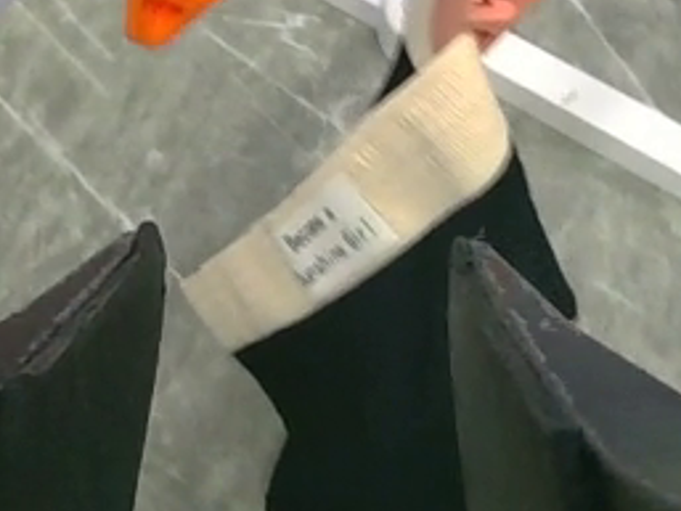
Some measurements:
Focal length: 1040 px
Input: Range to the spot at (510, 379)? No need to be exact.
Output: The camera's distance to the spot at (510, 379) comes out to 10 centimetres.
Input: Is the spot at (560, 229) or the spot at (488, 393) the nearer one?
Output: Of the two, the spot at (560, 229) and the spot at (488, 393), the one nearest the camera is the spot at (488, 393).
Input: What's the z-distance of the spot at (109, 501) from the camera? No need to be exact.
Output: The spot at (109, 501) is at a depth of 12 centimetres.
Input: Which is closer to where the photo was taken from, the spot at (303, 358) or the spot at (109, 430)?
Output: Of the spot at (303, 358) and the spot at (109, 430), the one in front from the camera's view is the spot at (109, 430).
Input: So how far away from us is the spot at (38, 184) in this picture? No need to be exact.
Output: The camera's distance to the spot at (38, 184) comes out to 51 centimetres.
